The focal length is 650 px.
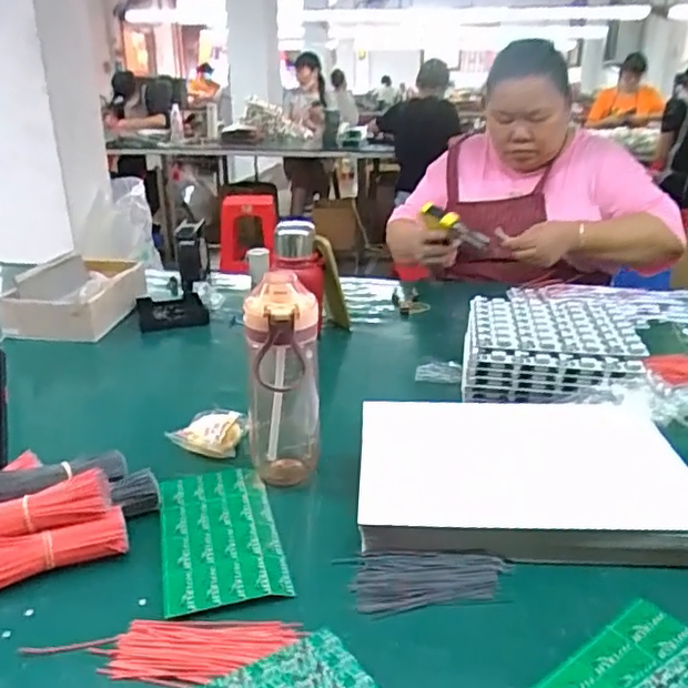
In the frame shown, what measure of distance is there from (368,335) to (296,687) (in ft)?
2.32

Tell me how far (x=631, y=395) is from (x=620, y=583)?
0.900 ft

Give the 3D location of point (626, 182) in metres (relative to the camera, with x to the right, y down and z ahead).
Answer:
(0.560, -0.320, 1.290)

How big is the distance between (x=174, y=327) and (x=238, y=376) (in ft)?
0.87

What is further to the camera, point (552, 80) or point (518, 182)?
point (518, 182)

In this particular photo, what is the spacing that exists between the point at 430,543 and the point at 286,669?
0.18 m

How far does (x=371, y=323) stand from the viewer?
112.8 cm

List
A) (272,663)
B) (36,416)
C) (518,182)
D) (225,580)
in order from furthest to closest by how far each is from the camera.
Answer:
(518,182)
(36,416)
(225,580)
(272,663)

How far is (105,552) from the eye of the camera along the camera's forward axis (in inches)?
22.62

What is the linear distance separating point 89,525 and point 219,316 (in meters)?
0.61

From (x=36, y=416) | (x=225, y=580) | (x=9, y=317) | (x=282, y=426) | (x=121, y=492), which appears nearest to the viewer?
(x=225, y=580)

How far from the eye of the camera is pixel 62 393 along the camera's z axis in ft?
3.75

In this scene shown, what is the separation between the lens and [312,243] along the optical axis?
1.04 meters

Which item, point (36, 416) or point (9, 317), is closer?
point (9, 317)

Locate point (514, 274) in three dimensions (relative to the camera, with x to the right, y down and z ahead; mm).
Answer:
(356, -145, 1357)

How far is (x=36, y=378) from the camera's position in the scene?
44.75 inches

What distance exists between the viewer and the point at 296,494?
0.68 meters

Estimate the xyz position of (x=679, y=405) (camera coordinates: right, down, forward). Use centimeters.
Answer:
(40.3, 7.4, 78.0)

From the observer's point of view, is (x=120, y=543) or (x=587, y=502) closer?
(x=120, y=543)

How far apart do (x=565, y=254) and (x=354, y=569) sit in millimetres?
928

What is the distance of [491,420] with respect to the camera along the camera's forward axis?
0.77m

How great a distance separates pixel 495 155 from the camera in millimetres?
1405

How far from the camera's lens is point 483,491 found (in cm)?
78.8
